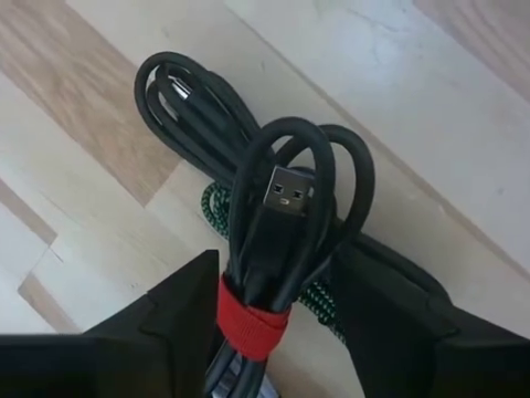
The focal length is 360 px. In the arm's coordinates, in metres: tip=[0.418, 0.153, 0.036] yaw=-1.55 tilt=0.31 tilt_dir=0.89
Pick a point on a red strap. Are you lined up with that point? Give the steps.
Red strap: pixel (252, 326)
Spot straight below the gripper: (276, 262)
Error right in the image ≈ -0.006 m
Error up in the image ≈ -0.021 m
Image right, in the arm's axes = (cos(yaw), sin(yaw)) = (cos(-1.55), sin(-1.55)) = (0.021, -1.000)
Image up, in the arm's axes = (-sin(yaw), cos(yaw)) = (1.000, 0.021)
Move = error right · image right + error up · image up = -0.006 · (0.021, -1.000) + (-0.021) · (1.000, 0.021) = (-0.021, 0.006) m
Target = tip + move = (0.418, 0.153) + (-0.021, 0.006) = (0.397, 0.159) m
Distance to move = √((-0.021)² + 0.006²) = 0.022 m
Lined up (within 0.02 m)? 0.022 ≥ 0.02, so no
